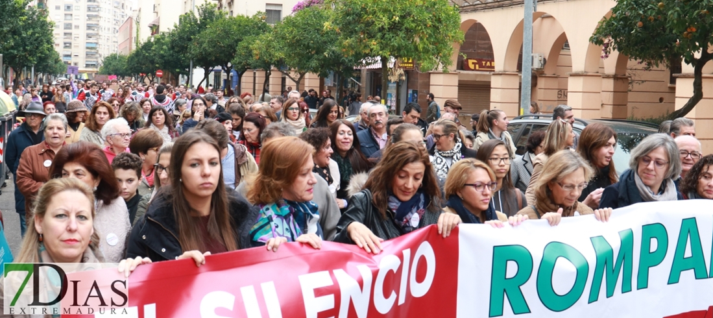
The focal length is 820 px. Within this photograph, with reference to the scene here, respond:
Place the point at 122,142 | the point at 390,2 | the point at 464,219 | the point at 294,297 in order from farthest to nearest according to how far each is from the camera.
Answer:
the point at 390,2, the point at 122,142, the point at 464,219, the point at 294,297

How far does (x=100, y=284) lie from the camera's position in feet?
11.4

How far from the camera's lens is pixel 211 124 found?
6709 mm

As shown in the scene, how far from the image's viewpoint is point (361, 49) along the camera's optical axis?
62.4 feet

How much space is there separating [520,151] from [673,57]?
4.16m

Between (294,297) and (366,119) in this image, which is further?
(366,119)

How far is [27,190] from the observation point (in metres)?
7.03

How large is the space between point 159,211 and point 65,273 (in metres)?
0.55

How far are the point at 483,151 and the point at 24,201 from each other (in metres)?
4.45

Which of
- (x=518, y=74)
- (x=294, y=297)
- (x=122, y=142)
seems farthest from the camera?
(x=518, y=74)

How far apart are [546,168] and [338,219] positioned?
134 cm

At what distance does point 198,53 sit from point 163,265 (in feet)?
145

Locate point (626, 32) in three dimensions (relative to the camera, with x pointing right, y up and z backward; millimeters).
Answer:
(4346, 2032, -13183)

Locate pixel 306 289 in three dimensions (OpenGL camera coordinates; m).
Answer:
(-0.24, -0.63, -3.99)

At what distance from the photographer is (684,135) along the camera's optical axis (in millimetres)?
6942

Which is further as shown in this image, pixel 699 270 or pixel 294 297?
pixel 699 270

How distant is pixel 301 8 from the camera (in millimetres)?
32724

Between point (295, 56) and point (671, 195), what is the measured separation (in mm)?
22462

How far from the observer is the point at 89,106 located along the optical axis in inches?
761

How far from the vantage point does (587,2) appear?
20604 mm

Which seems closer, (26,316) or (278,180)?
(26,316)

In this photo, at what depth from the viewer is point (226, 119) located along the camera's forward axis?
9346mm

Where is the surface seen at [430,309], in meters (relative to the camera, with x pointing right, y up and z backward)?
(0.40, -0.81, -4.41)
